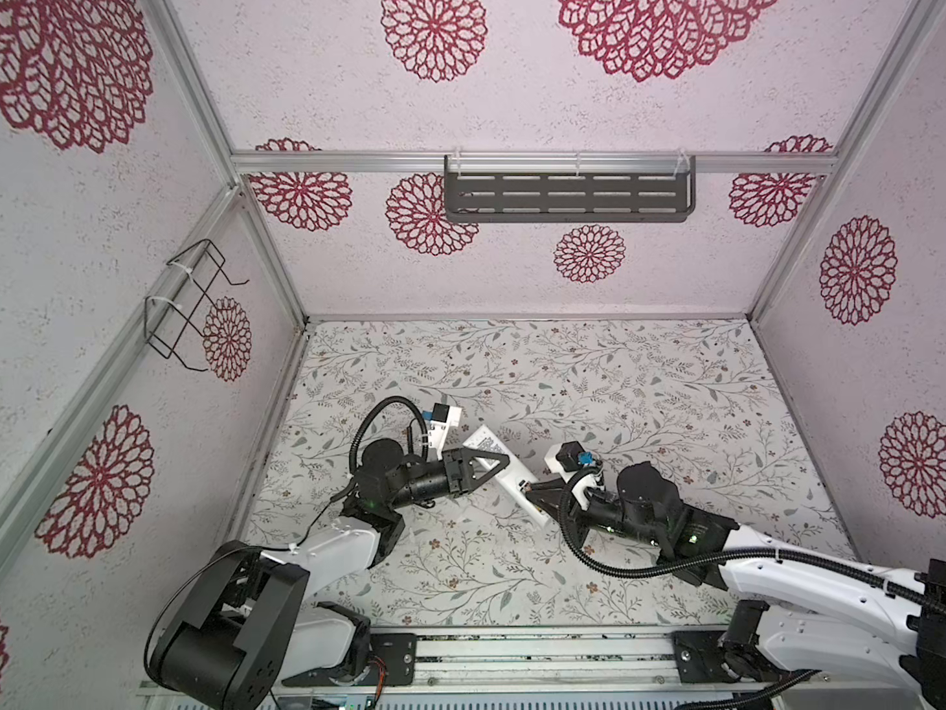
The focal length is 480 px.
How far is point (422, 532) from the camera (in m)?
0.887
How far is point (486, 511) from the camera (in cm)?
90.9
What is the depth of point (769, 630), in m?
0.627
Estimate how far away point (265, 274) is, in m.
1.126
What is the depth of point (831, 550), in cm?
87.0
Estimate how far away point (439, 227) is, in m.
1.086
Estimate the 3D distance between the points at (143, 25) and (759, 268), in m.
1.291
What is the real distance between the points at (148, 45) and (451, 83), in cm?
47.3
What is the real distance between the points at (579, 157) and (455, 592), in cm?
82.9
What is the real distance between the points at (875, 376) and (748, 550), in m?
0.568
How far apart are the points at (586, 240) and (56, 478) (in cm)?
99.8
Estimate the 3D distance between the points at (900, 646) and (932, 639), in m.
0.049
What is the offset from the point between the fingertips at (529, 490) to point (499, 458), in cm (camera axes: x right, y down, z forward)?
-4.6, -4.6, 1.2
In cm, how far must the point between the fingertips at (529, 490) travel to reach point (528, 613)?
22.6
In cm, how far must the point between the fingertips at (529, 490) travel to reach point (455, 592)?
24.2
